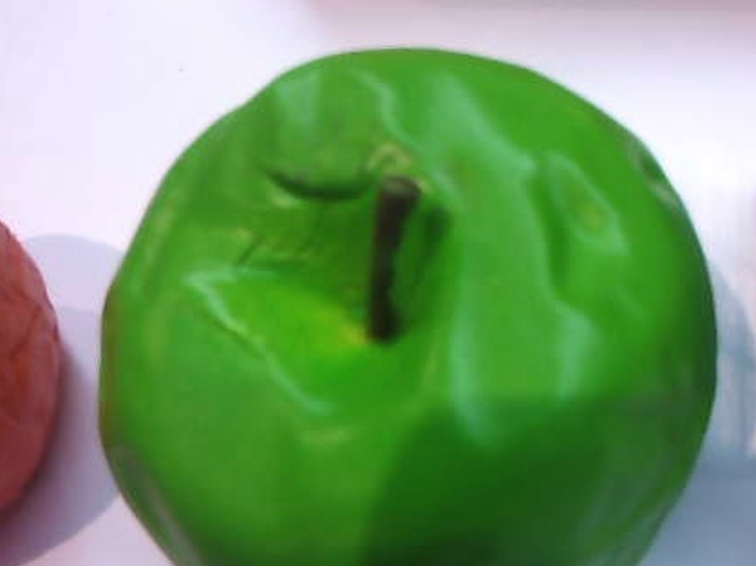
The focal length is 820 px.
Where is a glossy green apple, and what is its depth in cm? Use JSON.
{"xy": [445, 474], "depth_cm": 8.0}
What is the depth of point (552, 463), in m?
0.082
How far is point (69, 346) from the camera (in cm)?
17.7
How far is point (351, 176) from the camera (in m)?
0.091
